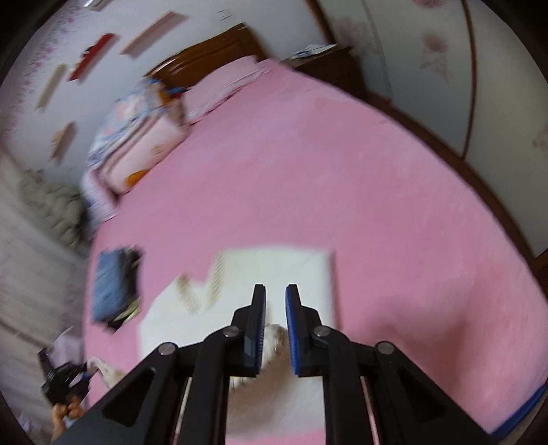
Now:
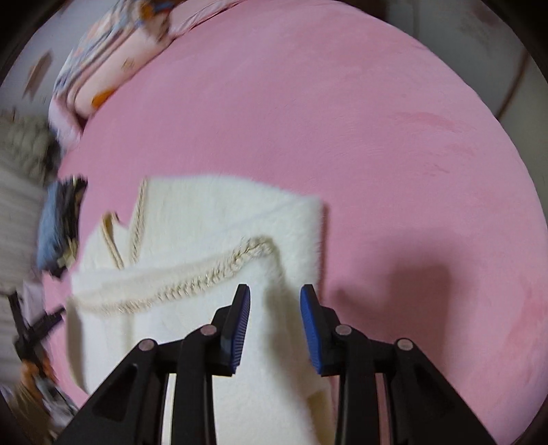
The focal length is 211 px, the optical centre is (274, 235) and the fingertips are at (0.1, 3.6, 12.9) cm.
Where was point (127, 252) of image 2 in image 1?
[204, 302]
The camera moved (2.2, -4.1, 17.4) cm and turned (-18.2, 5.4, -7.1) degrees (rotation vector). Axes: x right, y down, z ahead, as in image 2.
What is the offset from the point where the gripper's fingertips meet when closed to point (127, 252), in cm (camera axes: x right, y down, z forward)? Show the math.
In image 1: (204, 302)
Lens distortion: too large to triangulate
Depth by eye ≈ 26.2 cm
Right of the camera ≈ -22.3 cm
Down from the camera ≈ 2.6 cm
Offset = (right, down, depth) − fingertips = (-22.3, 2.6, 26.2) − (0.1, 3.6, 12.9) = (-22.4, -1.0, 13.3) cm
Would the fingertips close on that exact spot? no
